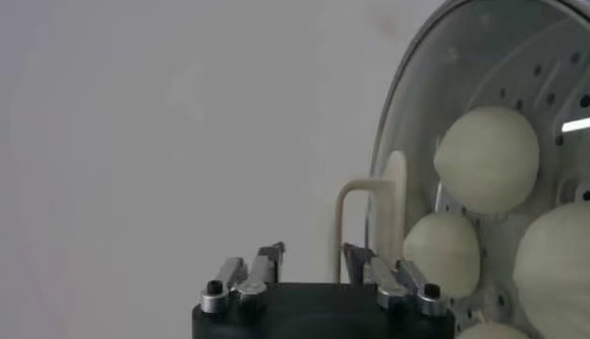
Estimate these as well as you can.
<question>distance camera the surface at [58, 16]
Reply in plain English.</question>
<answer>Looks like 54.6 cm.</answer>
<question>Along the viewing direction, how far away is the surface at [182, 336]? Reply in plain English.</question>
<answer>Maybe 48.3 cm.</answer>
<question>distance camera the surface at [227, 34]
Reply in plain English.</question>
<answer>Depth: 55.2 cm.</answer>
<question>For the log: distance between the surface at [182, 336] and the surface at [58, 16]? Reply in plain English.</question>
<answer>Roughly 54.6 cm.</answer>
